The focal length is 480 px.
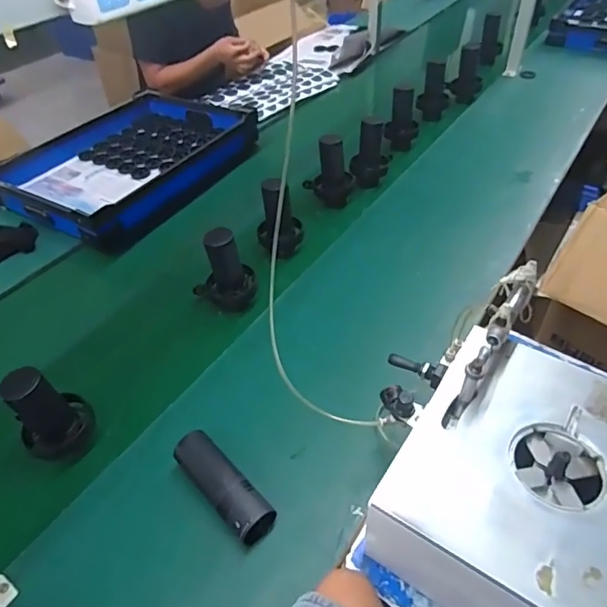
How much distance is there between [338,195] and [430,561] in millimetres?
812

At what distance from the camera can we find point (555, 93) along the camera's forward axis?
157.6 centimetres

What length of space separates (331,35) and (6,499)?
2198 mm

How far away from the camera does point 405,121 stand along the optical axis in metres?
1.33

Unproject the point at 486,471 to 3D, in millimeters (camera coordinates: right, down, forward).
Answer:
(202, 185, 538)

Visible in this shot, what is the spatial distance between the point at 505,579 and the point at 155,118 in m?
1.60

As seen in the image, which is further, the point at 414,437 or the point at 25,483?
the point at 25,483

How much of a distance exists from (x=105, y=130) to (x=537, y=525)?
5.185ft

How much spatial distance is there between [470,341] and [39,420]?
64.8 centimetres

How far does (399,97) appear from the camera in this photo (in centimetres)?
129.8

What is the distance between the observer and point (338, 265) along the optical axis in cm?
100.9

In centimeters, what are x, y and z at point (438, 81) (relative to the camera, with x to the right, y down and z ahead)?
(40.4, -66.2, 144.0)

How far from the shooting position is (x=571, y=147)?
51.63 inches

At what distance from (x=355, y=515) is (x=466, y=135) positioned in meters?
1.16

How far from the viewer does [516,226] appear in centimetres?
107.2

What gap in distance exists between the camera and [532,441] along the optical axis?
578mm

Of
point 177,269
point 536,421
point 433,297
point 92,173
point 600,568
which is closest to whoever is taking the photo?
point 600,568

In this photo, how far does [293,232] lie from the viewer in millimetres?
1031

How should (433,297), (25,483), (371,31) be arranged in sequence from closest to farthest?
(25,483) < (433,297) < (371,31)

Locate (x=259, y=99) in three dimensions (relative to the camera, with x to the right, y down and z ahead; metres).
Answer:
(-0.150, -0.701, 1.646)

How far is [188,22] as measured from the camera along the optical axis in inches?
64.82

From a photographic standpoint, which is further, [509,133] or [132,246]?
[509,133]
